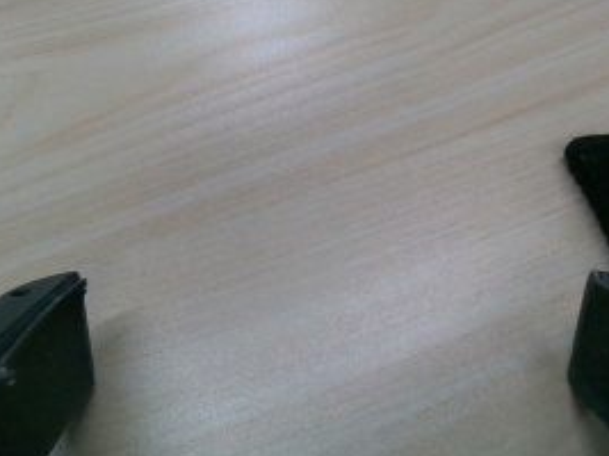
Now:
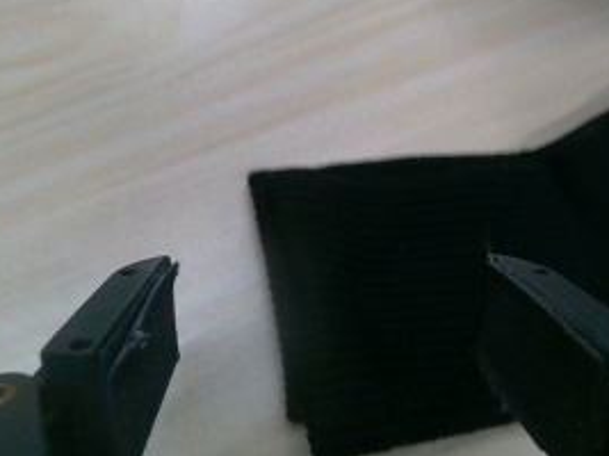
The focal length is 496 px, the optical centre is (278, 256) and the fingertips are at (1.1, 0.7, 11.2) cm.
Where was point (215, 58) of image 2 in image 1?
[490, 27]
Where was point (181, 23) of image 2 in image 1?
out of view
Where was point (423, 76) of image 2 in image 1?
out of view
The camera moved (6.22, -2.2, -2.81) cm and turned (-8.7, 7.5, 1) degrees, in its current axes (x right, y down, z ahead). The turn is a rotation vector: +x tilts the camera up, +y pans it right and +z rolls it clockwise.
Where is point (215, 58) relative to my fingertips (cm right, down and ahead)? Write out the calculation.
Same point in image 1: (490, 27)
Lens distortion: small
Without the rotation = (490, 27) rotated by (8.7, -7.5, -1) degrees = (427, -62)
Shift in x = 427 - 215 = 212 px
Pixels from centre = 427 - 278 = 149 px
Depth = (focal length * move right - pixels from centre * move ahead) / shift = (496 * 6.22 - 149 * (-2.81)) / 212 = (3085.12 - (-418.69)) / 212 = 3503.81 / 212 = 16.5 cm
Right of the camera = (x - centre x) * depth / focal length = (215 - 278) * 16.5 / 496 = -2.1 cm
Down from the camera = (y - centre y) * depth / focal length = (58 - 256) * 16.5 / 496 = -6.6 cm
From the fingertips = (right, down, depth) - fingertips = (-2.1, -6.6, 16.5) - (1.1, 0.7, 11.2) = (-3.2, -7.3, 5.3) cm
If I closed now, would that point be between the fingertips? no
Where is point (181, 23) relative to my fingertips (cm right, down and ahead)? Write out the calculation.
Same point in image 1: out of view, so can't triangulate
Depth ≈ 16.8 cm
Right of the camera = (x - centre x) * depth / focal length = (181 - 278) * 16.8 / 496 = -3.3 cm
Down from the camera = (y - centre y) * depth / focal length = (23 - 256) * 16.8 / 496 = -7.9 cm
From the fingertips = (right, down, depth) - fingertips = (-3.3, -7.9, 16.8) - (1.1, 0.7, 11.2) = (-4.4, -8.6, 5.6) cm
If I closed now, would that point be between the fingertips? no
